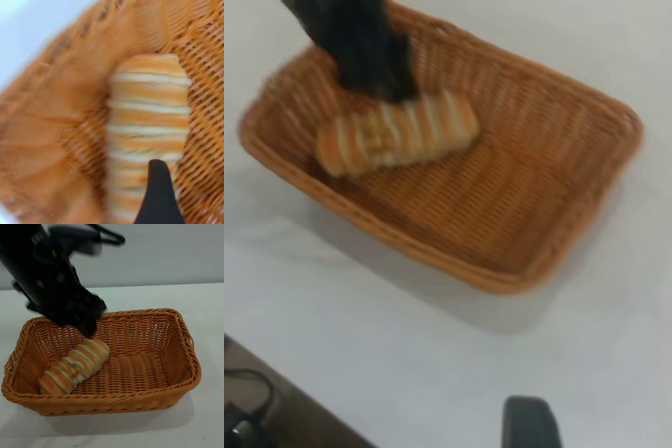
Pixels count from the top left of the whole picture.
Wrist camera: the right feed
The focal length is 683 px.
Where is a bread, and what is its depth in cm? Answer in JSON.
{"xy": [400, 128], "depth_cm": 59.4}
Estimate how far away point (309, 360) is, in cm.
57.4
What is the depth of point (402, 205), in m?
0.614
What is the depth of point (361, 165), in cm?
60.6
